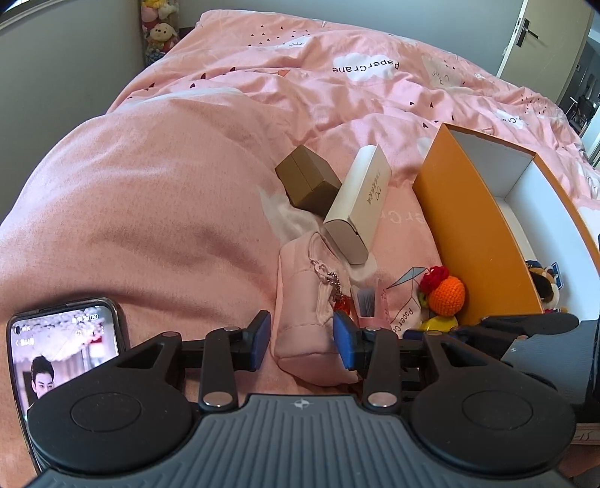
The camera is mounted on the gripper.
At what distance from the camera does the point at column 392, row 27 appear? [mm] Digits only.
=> 1369
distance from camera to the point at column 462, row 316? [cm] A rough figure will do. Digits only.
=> 27
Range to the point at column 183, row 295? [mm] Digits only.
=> 130
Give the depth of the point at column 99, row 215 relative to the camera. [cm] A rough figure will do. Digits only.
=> 11
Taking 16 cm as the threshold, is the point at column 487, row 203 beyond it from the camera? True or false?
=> true
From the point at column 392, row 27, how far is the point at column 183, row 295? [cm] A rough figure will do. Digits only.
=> 209
